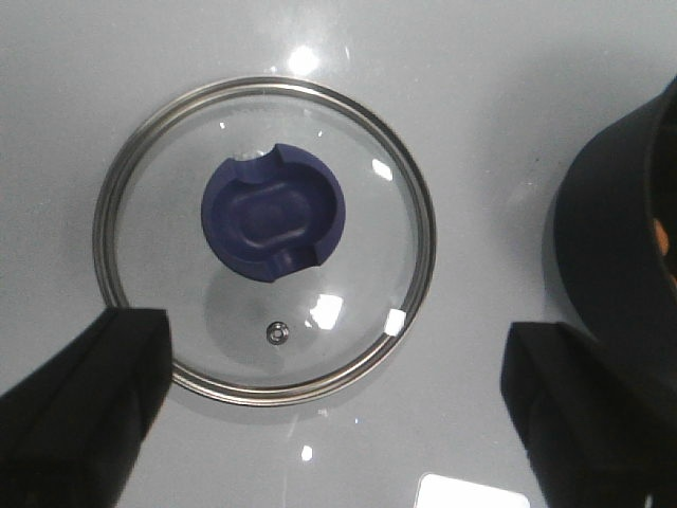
(1) Quick sanity check: point x=200, y=246 more than 100 mm out from the camera? Write 1 for yes and 0 for no.
Solution: 1
(2) For my depth test, please say which of point x=510, y=464 and point x=437, y=39 is the farther object.
Solution: point x=437, y=39
(3) From the camera's point of view, which is nearer: point x=216, y=184 or point x=557, y=89?
Solution: point x=216, y=184
(4) i need the depth for point x=52, y=31
[mm] Digits only.
Solution: 283
(5) Compute the depth of point x=559, y=149 in camera coordinates. [mm] Digits only.
Solution: 306
